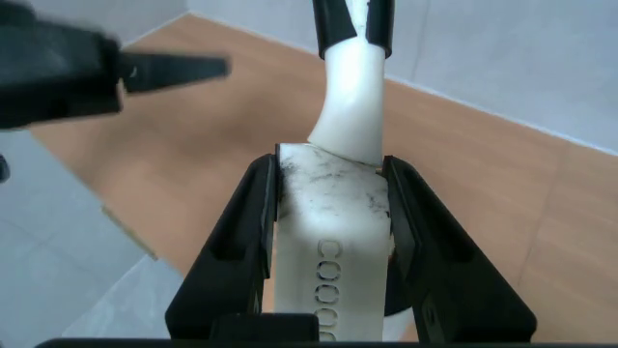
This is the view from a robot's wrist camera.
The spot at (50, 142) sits 72.2 cm from the camera.
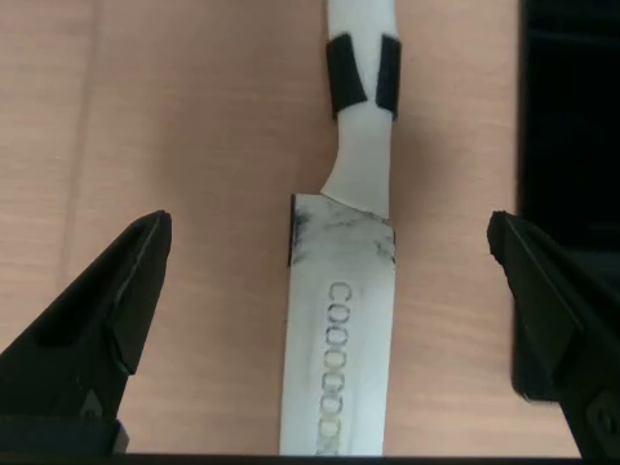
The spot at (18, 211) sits 17.5 cm from the camera.
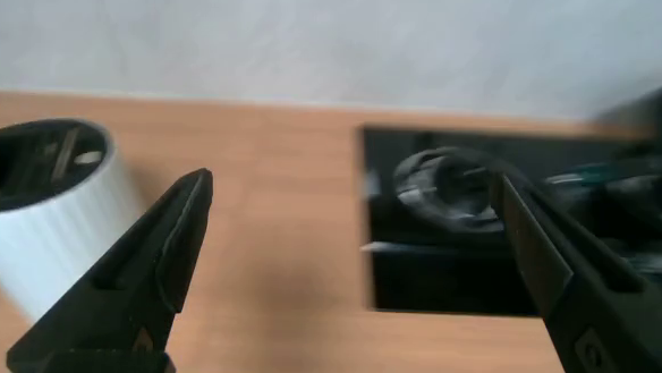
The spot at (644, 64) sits 70.5 cm from the camera.
